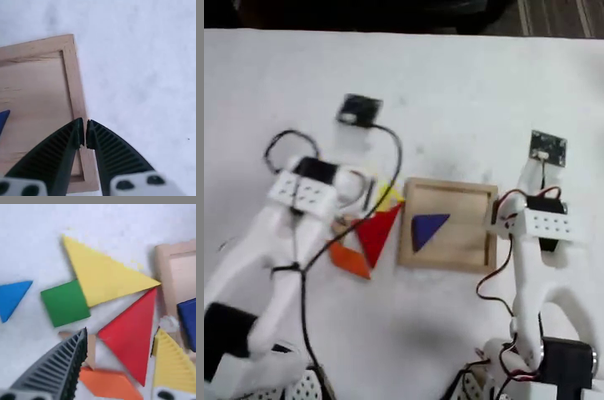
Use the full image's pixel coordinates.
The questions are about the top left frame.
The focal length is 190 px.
Does the camera see point (148,151) from a shorter distance than point (23,166)? (yes/no)
=> no
How far does point (35,14) sit from point (148,151) (cm)?
=> 13.8cm
i need the depth for point (26,138)
[cm]
=> 15.3cm
Quick one: depth of point (35,14) (cm)?
=> 14.0cm
Need depth of point (43,11) from the camera. [cm]
=> 13.9cm
Between point (4,20) and point (43,11), how far is it (cm)?
=> 3.1cm
Depth reading at point (4,20) (cm)?
=> 14.1cm
camera to point (46,33) distance pls
[cm]
=> 14.1cm
